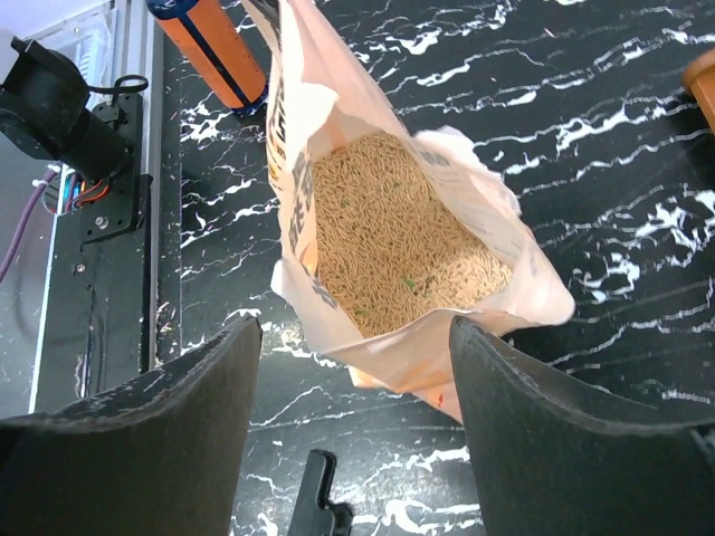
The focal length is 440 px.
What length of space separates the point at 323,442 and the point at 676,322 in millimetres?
275

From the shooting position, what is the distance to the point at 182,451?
0.08m

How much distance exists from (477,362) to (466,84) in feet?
1.24

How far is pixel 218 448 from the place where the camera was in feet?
0.34

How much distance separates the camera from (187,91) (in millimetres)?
534

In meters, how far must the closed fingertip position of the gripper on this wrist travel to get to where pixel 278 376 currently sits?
0.25

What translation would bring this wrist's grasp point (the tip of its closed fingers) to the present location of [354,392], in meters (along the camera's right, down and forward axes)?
(-0.004, 0.077, 0.204)

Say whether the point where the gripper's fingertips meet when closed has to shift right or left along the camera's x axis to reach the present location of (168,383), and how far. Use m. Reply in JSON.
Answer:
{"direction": "left", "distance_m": 0.038}

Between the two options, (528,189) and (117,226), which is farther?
(117,226)

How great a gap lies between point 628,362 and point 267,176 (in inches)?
14.17

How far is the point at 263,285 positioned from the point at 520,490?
0.35 meters

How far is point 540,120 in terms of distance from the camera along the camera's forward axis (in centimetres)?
39.0

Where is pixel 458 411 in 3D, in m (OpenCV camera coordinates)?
(0.070, 0.100, 0.316)

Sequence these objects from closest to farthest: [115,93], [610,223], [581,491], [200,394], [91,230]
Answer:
[581,491]
[200,394]
[610,223]
[91,230]
[115,93]

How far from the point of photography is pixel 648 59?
15.03 inches

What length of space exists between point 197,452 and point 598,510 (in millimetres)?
74

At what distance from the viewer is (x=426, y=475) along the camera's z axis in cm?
31.8

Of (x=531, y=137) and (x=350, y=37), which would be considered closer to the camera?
(x=531, y=137)

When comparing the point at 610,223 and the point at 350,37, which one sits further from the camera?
the point at 350,37

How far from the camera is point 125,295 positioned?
1.467 feet

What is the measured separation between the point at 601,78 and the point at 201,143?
16.24 inches

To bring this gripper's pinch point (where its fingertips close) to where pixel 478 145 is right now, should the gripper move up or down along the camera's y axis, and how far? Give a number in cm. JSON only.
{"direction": "up", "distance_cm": 13.5}

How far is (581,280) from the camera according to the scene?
334 mm

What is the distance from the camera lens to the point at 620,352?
311mm

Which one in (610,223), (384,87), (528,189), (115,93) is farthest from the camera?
(115,93)

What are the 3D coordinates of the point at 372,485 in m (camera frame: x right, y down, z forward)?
(0.008, 0.159, 0.325)

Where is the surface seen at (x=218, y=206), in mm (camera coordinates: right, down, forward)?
(-150, -70, 457)
